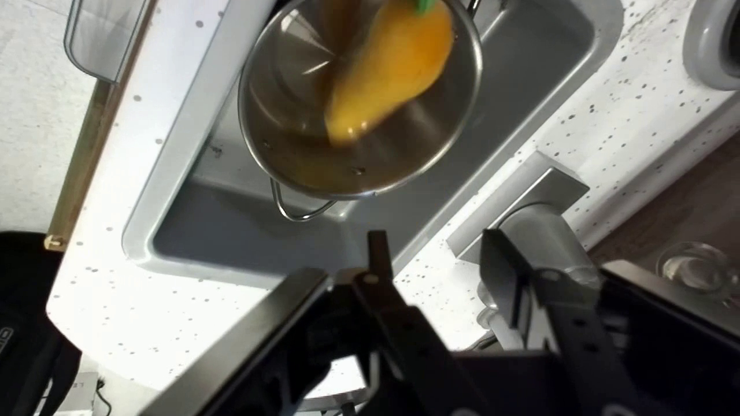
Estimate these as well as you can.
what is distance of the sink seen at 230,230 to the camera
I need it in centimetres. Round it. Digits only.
29
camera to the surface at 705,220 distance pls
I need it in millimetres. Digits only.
324
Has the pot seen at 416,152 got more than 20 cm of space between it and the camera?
Yes.
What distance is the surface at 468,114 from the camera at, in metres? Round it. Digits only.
0.24
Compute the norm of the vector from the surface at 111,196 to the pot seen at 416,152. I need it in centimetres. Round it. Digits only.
17
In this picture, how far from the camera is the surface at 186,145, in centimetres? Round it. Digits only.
20
